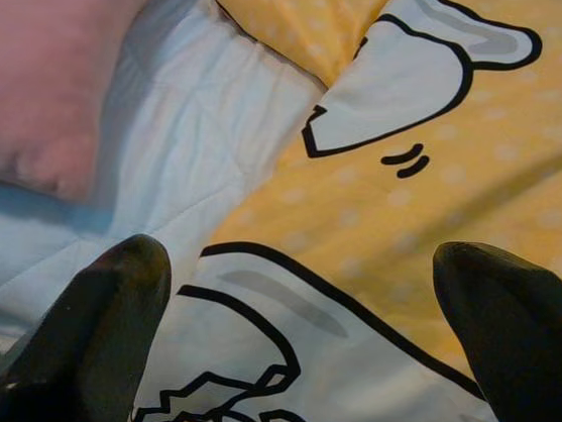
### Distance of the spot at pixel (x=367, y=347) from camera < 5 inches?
nope

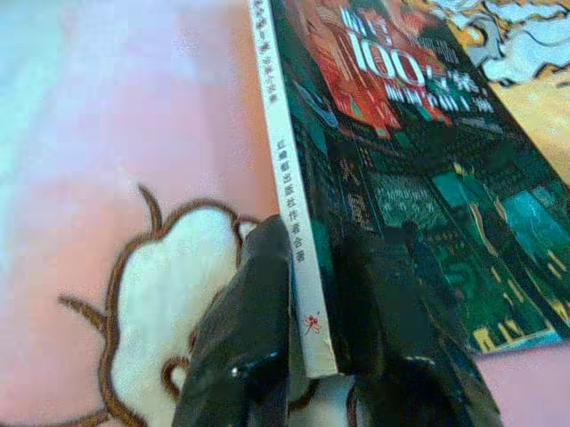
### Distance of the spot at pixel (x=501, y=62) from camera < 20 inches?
yep

